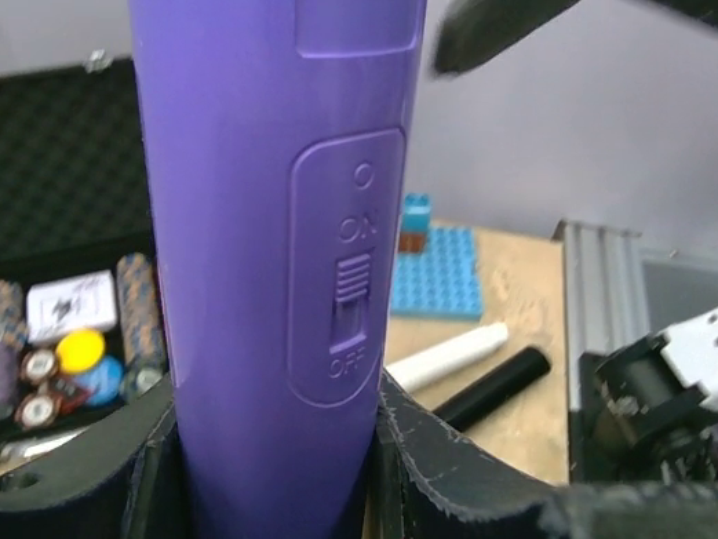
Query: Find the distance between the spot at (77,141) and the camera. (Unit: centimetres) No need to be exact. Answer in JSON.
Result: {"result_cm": 60}
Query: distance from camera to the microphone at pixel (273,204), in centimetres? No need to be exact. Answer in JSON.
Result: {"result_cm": 6}
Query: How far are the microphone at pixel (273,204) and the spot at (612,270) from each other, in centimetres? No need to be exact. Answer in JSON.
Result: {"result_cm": 74}
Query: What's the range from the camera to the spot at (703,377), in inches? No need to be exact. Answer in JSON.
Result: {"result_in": 18}
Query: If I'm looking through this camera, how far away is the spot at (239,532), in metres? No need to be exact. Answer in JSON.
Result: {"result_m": 0.09}
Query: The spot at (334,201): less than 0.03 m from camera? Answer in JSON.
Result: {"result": false}
